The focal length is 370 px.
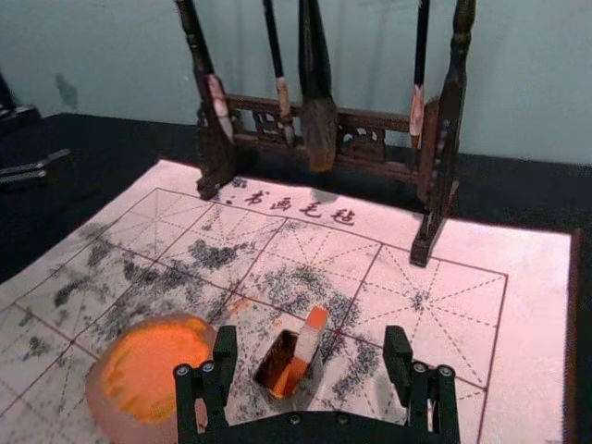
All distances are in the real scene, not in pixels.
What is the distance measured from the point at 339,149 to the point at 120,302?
0.803 feet

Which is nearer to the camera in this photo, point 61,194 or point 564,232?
point 564,232

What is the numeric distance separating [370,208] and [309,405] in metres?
0.197

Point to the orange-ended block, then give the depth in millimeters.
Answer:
(311, 335), 192 millimeters

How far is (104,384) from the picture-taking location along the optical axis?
9.99 inches

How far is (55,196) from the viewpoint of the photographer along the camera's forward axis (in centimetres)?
49.5

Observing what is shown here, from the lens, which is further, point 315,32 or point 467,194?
point 467,194

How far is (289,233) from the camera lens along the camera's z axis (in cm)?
35.7

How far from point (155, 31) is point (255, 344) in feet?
1.529

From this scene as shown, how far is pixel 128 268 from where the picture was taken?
0.363 m

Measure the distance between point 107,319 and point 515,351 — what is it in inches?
12.59

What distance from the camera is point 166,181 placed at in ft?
1.553

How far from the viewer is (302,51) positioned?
26.8cm

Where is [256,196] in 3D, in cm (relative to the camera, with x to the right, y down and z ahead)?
(-4.2, -2.9, 41.5)

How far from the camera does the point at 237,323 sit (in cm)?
29.2

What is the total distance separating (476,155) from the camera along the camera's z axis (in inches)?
15.84

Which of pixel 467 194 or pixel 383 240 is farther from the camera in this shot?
pixel 467 194

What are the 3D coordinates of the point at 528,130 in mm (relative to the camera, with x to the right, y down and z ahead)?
(238, -93, 366)
